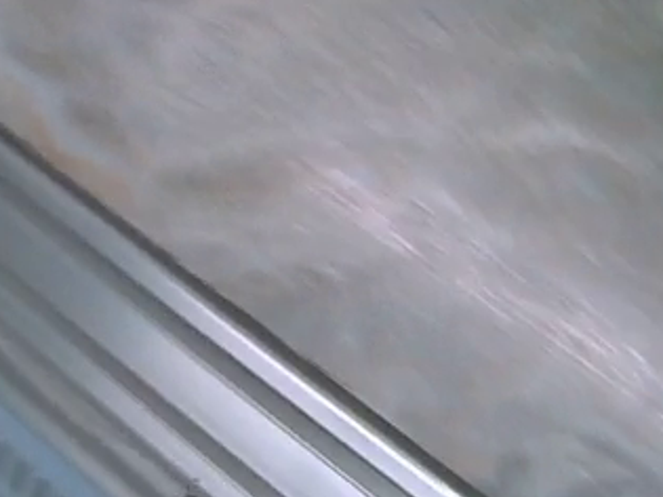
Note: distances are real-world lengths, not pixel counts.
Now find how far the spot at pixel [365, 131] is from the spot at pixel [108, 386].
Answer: My estimate is 0.13 m.
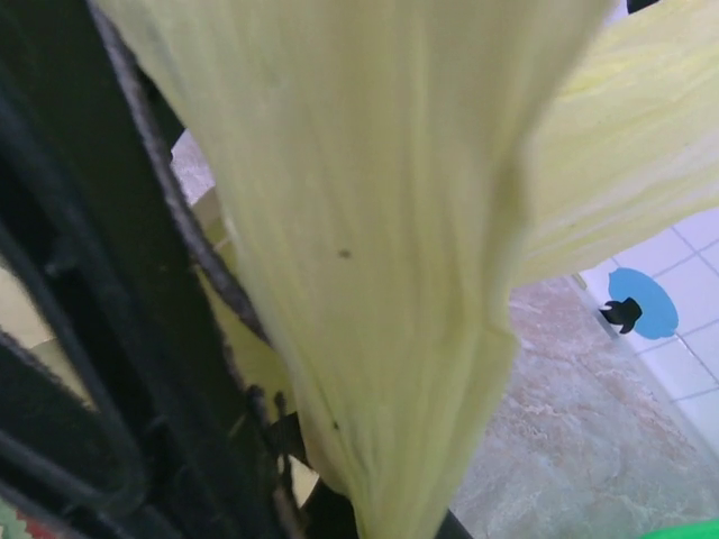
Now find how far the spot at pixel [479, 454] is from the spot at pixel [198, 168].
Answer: My estimate is 0.36 m.
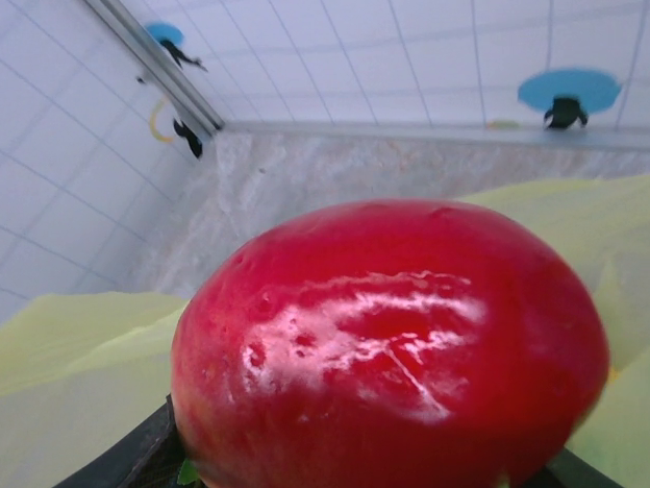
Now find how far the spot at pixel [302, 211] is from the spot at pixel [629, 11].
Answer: My estimate is 0.36 m.
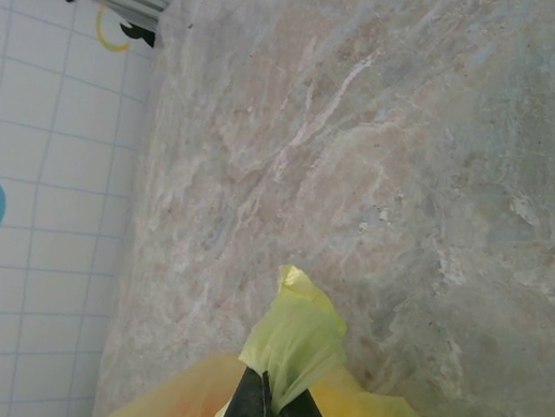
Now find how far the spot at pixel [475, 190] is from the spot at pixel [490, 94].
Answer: My estimate is 0.05 m.
